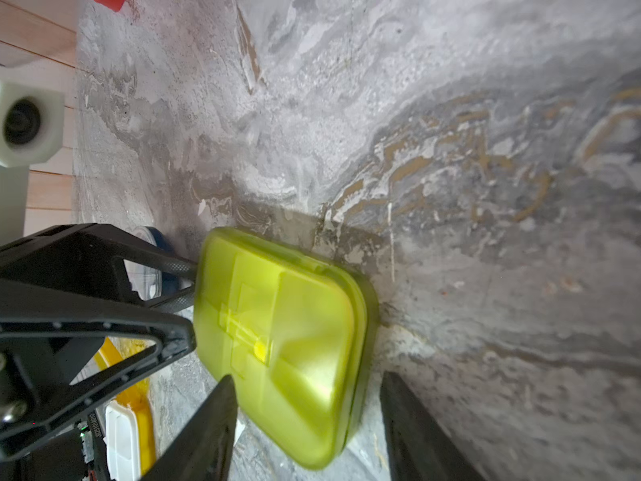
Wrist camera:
Give me the range from the camera to the spot at (422, 290).
Answer:
approx. 3.6 inches
Please tell me whether the spot at (255, 313) or the spot at (159, 53) is farther from the camera.
Answer:
the spot at (159, 53)
What's the camera depth reading for the spot at (376, 408)?
Answer:
approx. 4.1 inches
Tell me the distance from the viewpoint to the spot at (111, 88).
Answer:
approx. 12.2 inches
Between the spot at (175, 299) and the spot at (286, 310), which is further from where the shot was taken?
Answer:
the spot at (175, 299)
